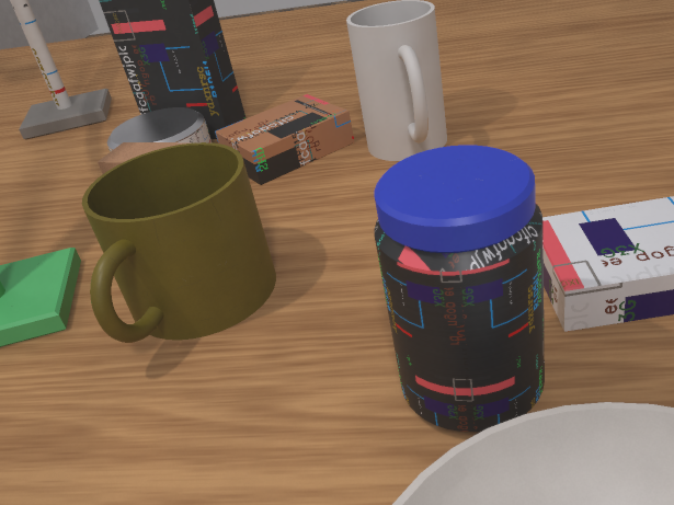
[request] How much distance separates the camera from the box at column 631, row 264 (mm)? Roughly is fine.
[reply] It's 335 millimeters away.
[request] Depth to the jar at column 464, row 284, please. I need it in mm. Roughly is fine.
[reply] About 250 millimeters.
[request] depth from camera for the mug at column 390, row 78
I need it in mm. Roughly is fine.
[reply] 500 millimeters, roughly.
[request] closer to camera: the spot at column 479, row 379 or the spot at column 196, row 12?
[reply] The nearer one is the spot at column 479, row 379.
